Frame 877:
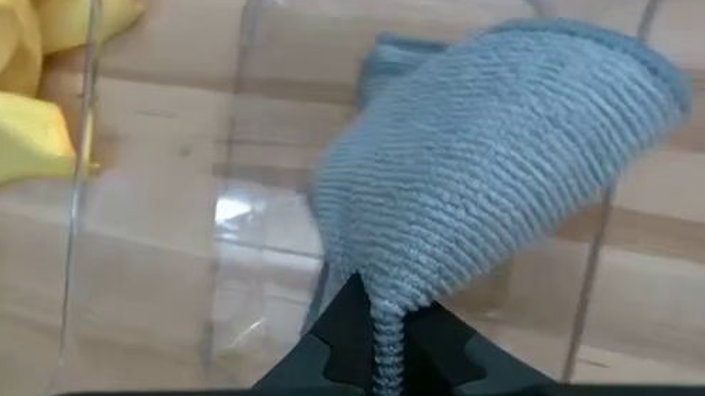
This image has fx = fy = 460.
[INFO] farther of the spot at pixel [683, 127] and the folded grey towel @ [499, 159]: the spot at pixel [683, 127]
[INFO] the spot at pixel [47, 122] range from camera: 24.1 cm
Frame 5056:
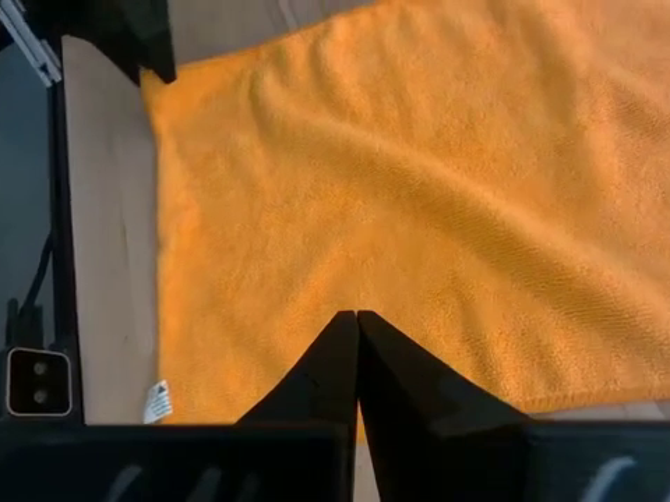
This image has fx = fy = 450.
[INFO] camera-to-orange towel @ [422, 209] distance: 27.1 cm
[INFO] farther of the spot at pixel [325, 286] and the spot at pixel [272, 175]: the spot at pixel [272, 175]
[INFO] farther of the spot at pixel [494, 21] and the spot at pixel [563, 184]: the spot at pixel [494, 21]
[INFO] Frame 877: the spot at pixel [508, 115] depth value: 10.1 cm
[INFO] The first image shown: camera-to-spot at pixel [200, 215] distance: 24.1 cm
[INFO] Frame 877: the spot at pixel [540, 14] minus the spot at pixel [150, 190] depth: -4.7 cm
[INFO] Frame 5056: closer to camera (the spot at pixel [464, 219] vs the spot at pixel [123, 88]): the spot at pixel [464, 219]
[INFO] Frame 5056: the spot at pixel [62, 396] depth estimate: 28.5 cm
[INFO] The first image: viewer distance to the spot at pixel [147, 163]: 24.8 cm
